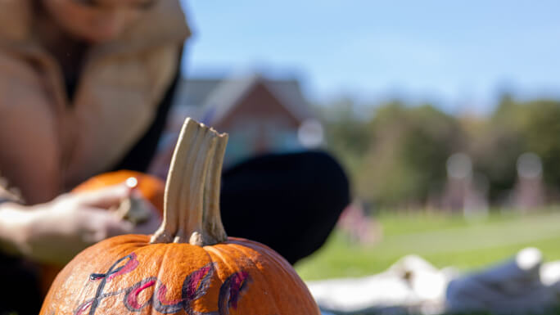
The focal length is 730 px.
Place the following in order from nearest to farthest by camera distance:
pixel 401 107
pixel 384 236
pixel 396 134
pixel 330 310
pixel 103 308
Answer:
1. pixel 103 308
2. pixel 330 310
3. pixel 384 236
4. pixel 396 134
5. pixel 401 107

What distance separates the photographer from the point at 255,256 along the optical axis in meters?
1.33

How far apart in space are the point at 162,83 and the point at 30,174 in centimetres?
79

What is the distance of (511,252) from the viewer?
11.2m

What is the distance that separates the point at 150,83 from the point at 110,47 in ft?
0.96

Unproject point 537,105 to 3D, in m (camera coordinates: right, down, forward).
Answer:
(21.87, -4.44, 65.98)

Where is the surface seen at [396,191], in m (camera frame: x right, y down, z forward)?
(8.78, 2.56, 57.24)

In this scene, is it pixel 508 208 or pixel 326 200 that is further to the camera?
pixel 508 208

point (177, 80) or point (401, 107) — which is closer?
point (177, 80)

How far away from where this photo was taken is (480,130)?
6481 centimetres

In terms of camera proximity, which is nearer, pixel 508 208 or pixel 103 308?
pixel 103 308

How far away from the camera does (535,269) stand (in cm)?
358

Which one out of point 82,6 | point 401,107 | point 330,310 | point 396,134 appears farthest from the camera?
point 401,107

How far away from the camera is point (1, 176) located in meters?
2.86

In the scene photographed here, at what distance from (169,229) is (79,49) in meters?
1.97

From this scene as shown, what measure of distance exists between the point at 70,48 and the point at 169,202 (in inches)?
76.7

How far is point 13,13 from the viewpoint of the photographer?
2.75 metres

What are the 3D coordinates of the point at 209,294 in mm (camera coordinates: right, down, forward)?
(-119, 231, 1218)

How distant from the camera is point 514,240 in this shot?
1909 centimetres

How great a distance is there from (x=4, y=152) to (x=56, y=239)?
101 cm

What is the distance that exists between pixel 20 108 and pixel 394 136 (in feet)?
192

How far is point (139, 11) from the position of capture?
9.86 feet

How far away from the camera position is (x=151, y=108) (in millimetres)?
3273
